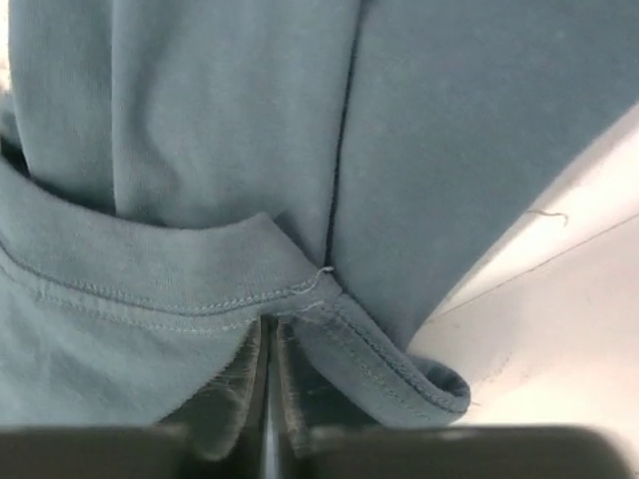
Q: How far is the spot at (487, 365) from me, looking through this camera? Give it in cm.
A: approximately 16.1 centimeters
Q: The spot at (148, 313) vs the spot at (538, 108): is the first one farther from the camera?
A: yes
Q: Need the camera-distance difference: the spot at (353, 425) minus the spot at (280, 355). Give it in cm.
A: approximately -3.7 centimeters
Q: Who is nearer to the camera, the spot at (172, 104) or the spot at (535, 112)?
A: the spot at (535, 112)
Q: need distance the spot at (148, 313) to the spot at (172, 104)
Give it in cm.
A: approximately 6.1 centimeters
